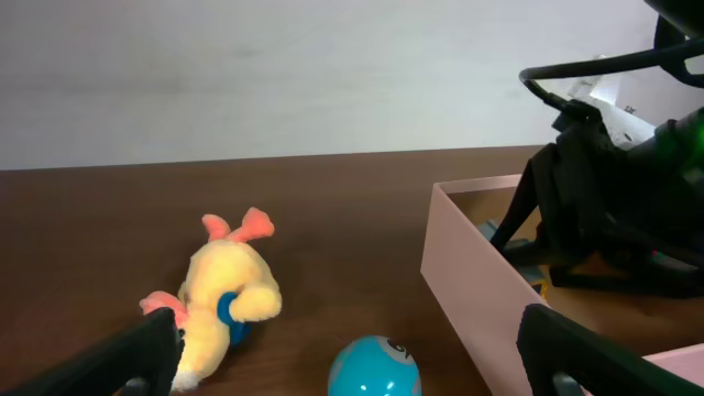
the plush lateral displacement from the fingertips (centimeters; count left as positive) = 9
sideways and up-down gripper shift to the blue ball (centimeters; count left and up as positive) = (-1, -11)
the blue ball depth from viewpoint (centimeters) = 21
